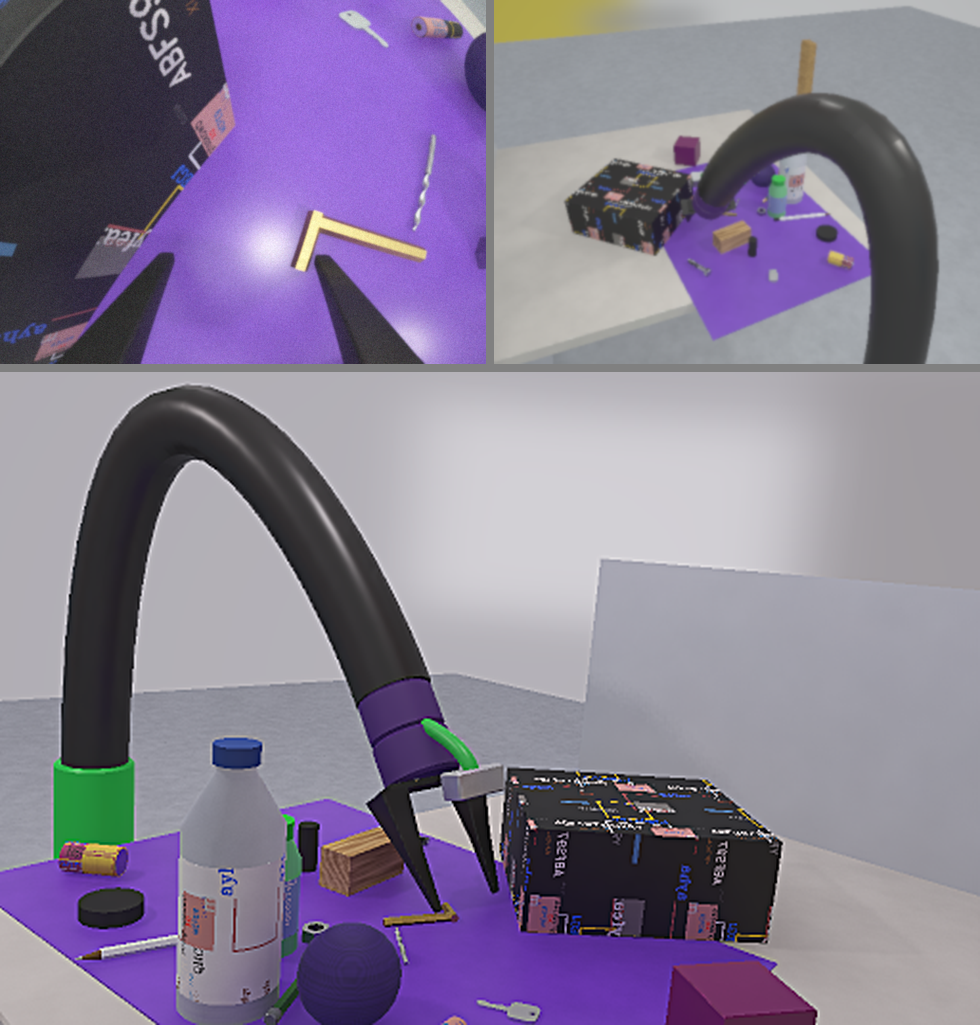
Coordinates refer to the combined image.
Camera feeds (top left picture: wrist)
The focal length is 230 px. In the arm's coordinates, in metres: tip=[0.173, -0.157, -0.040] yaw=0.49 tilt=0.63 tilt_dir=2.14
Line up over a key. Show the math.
Key: pixel (360, 25)
Where the gripper would land if lowered straight down: (245, 259)
Offset right in the image ≈ 0.083 m
Offset up in the image ≈ 0.152 m
Image right, in the arm's axes = (cos(yaw), sin(yaw)) = (cos(0.49), sin(0.49)) = (0.882, 0.471)
Image up, in the arm's axes = (-sin(yaw), cos(yaw)) = (-0.471, 0.882)
Move = offset right · image right + offset up · image up = 0.083 · (0.882, 0.471) + 0.152 · (-0.471, 0.882) = (0.002, 0.173) m
Goal = tip + move = (0.173, -0.157) + (0.002, 0.173) = (0.175, 0.016) m
Length of the move = √(0.002² + 0.173²) = 0.173 m
Already lined up (within 0.02 m)? 0.173 ≥ 0.02, so no
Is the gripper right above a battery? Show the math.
Battery: pixel (435, 27)
Where the gripper would land if lowered straight down: (245, 259)
Offset right in the image ≈ 0.155 m
Offset up in the image ≈ 0.159 m
Image right, in the arm's axes = (cos(yaw), sin(yaw)) = (cos(0.49), sin(0.49)) = (0.882, 0.471)
Image up, in the arm's axes = (-sin(yaw), cos(yaw)) = (-0.471, 0.882)
Move = offset right · image right + offset up · image up = 0.155 · (0.882, 0.471) + 0.159 · (-0.471, 0.882) = (0.062, 0.213) m
Goal = tip + move = (0.173, -0.157) + (0.062, 0.213) = (0.235, 0.056) m
Length of the move = √(0.062² + 0.213²) = 0.222 m
Lined up (within 0.02 m)? 0.222 ≥ 0.02, so no
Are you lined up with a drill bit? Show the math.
Drill bit: pixel (425, 181)
Where the gripper would land if lowered straight down: (245, 259)
Offset right in the image ≈ 0.094 m
Offset up in the image ≈ 0.034 m
Image right, in the arm's axes = (cos(yaw), sin(yaw)) = (cos(0.49), sin(0.49)) = (0.882, 0.471)
Image up, in the arm's axes = (-sin(yaw), cos(yaw)) = (-0.471, 0.882)
Move = offset right · image right + offset up · image up = 0.094 · (0.882, 0.471) + 0.034 · (-0.471, 0.882) = (0.067, 0.074) m
Goal = tip + move = (0.173, -0.157) + (0.067, 0.074) = (0.240, -0.083) m
Length of the move = √(0.067² + 0.074²) = 0.100 m
Lined up (within 0.02 m)? 0.100 ≥ 0.02, so no
